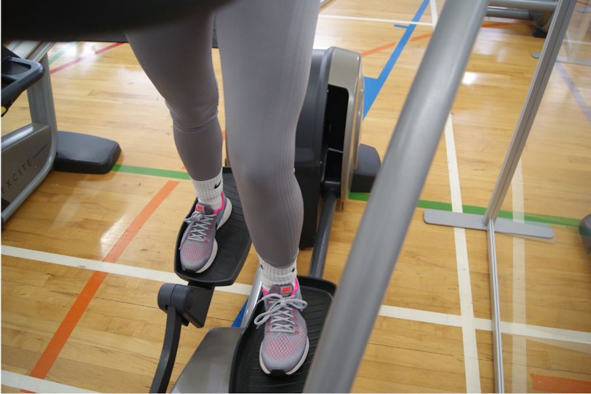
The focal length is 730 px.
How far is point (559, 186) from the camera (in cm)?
182.9
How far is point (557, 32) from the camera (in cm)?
193.3
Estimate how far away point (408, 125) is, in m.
1.03
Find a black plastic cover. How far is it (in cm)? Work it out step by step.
Location: (85, 153)
Edge pixels: (57, 151), (118, 156)
Size in pixels = √((118 - 57)² + (156 - 151)²) = 61 px
Physical size ≈ 22.8 cm
Distance = focal length · physical size / size in pixels = 730 · 22.8 / 61 = 272.9 cm
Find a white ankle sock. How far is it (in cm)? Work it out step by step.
Location: (209, 191)
Edge pixels: (204, 181), (218, 207)
Size in pixels = √((218 - 204)² + (207 - 181)²) = 30 px
Physical size ≈ 8.2 cm
Distance = focal length · physical size / size in pixels = 730 · 8.2 / 30 = 199.5 cm
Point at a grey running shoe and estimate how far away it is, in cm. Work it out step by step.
Location: (282, 329)
Edge pixels: (281, 374), (283, 285)
Size in pixels = √((283 - 281)² + (374 - 285)²) = 89 px
Physical size ≈ 21.6 cm
Distance = focal length · physical size / size in pixels = 730 · 21.6 / 89 = 177.2 cm
